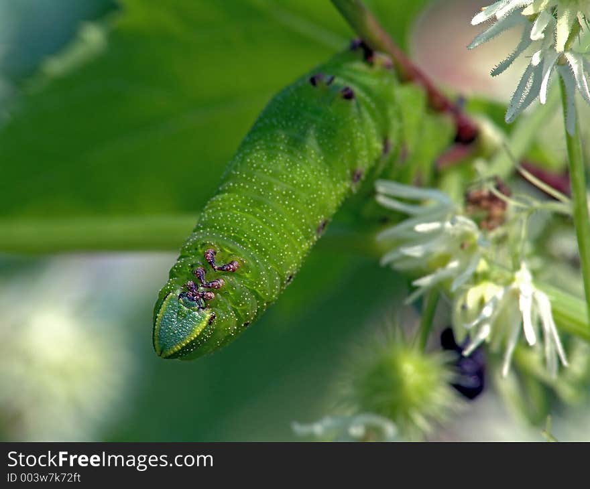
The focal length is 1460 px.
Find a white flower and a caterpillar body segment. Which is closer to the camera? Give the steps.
White flower: at (429, 238), depth ~ 19.1 cm
Caterpillar body segment: at (276, 201), depth ~ 16.6 cm
Comparison: 16.6 < 19.1
Closer to the camera: caterpillar body segment
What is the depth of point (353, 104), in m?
0.182
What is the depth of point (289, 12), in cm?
24.4
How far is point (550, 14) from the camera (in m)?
0.164
